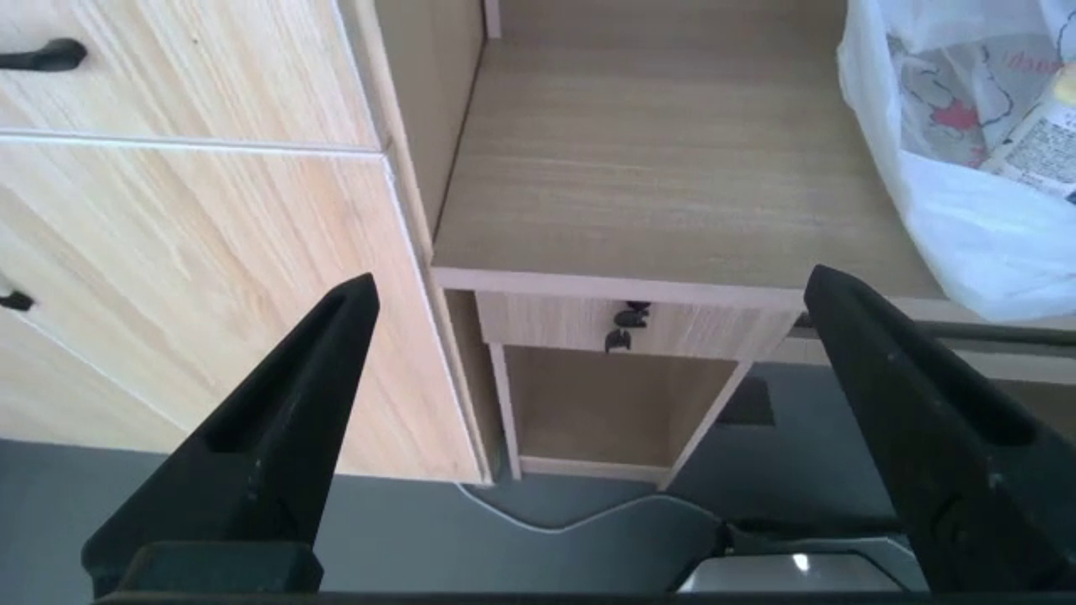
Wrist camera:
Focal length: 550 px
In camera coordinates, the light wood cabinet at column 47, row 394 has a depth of 75 cm.
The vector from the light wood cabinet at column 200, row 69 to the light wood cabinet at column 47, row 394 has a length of 71 cm.
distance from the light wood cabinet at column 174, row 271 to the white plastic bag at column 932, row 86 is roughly 77 cm
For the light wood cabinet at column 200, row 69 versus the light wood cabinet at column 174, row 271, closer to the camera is the light wood cabinet at column 200, row 69.
